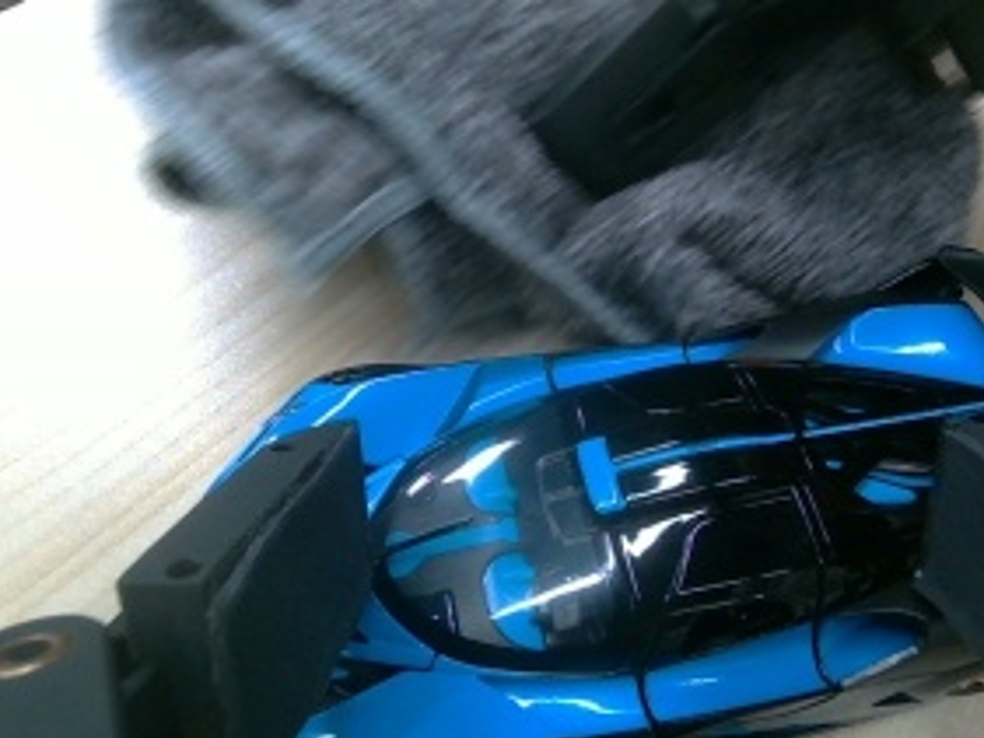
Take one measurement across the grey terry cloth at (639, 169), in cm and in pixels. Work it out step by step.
True span ≈ 14.0 cm
Edges: (173, 169), (975, 169)
Span in pixels = 975 − 173 = 802 px
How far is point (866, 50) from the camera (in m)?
0.126
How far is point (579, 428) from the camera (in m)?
0.100
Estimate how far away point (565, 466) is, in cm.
9.6
